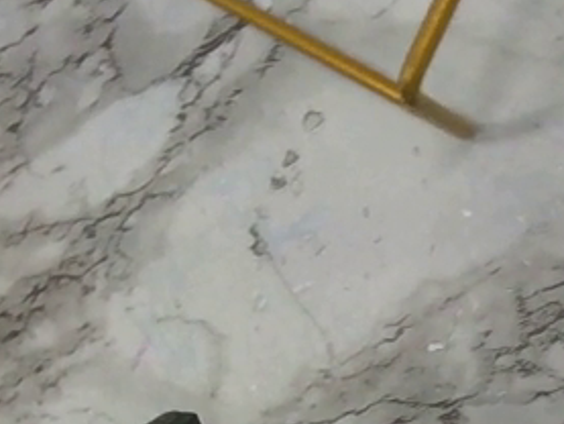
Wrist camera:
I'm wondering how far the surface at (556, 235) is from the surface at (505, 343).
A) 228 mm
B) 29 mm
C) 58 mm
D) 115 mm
B)
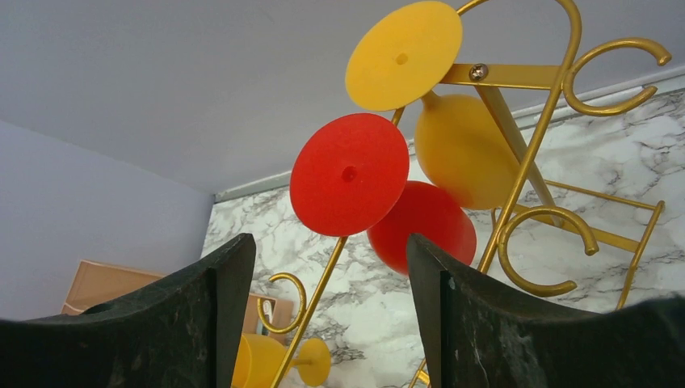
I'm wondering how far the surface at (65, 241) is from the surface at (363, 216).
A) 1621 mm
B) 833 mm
B)
